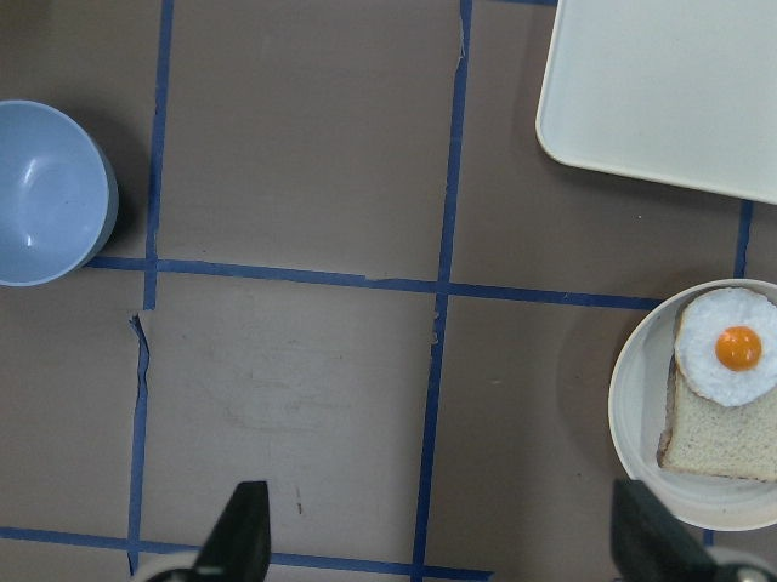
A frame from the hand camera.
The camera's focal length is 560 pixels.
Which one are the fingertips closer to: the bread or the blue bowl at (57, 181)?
the bread
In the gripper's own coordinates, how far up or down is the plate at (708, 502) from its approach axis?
down by 14 centimeters
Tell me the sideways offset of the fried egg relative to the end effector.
right by 24 centimeters
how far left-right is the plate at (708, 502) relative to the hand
right by 24 centimeters
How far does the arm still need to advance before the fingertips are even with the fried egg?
about 27 centimeters
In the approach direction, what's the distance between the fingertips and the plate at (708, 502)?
about 28 centimeters
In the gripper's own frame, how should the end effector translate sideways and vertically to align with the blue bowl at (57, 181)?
left by 29 centimeters / up by 11 centimeters
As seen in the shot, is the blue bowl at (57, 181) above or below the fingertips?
above
